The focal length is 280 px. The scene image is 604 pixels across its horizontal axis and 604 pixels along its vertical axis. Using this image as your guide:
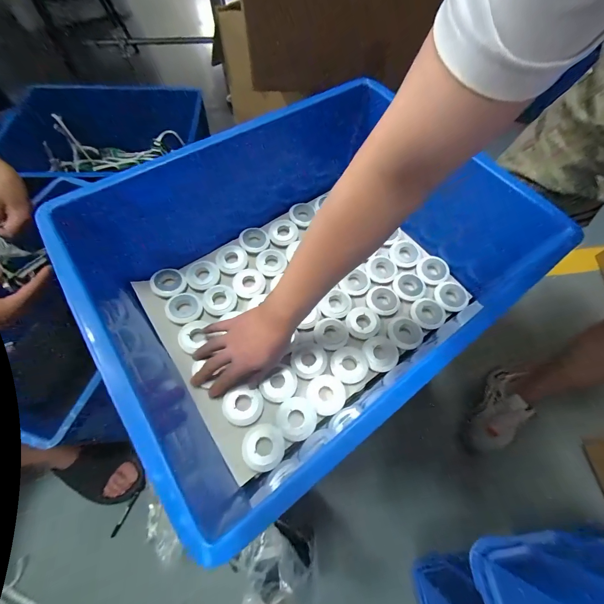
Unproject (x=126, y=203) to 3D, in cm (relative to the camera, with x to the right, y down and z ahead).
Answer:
(-23.8, -13.4, 38.2)

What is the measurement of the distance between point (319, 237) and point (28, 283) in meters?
0.528

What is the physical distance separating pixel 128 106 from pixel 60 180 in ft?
1.273

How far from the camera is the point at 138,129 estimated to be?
964 millimetres

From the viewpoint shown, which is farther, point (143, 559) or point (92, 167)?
point (92, 167)

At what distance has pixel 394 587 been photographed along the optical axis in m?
0.691

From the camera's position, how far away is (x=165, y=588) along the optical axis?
1.986 ft

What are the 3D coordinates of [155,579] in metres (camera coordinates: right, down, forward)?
(-0.317, 0.601, 0.608)

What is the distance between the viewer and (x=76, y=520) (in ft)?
2.060

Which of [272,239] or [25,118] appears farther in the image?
[25,118]

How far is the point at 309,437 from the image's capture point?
0.391 m

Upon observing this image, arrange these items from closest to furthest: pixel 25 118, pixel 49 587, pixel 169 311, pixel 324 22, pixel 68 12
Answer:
pixel 169 311, pixel 324 22, pixel 49 587, pixel 25 118, pixel 68 12

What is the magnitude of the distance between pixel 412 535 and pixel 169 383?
2.716ft

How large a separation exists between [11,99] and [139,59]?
2.495 feet

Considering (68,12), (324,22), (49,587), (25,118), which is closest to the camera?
(324,22)

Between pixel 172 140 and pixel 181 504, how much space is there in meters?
1.157

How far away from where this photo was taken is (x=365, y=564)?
71.7 centimetres

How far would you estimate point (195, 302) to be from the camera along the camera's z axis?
0.479m

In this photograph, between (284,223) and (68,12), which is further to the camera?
(68,12)

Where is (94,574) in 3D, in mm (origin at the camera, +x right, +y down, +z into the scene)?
(-445, 587, 604)

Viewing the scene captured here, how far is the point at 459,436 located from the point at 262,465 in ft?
2.700

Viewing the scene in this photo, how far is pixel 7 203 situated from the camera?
50.2cm

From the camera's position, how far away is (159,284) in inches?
18.78
